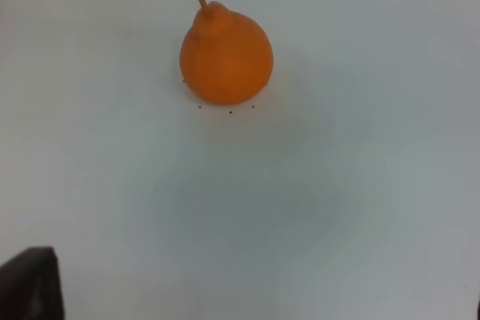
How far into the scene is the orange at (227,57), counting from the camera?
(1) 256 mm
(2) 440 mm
2

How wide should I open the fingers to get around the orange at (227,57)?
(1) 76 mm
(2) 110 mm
1

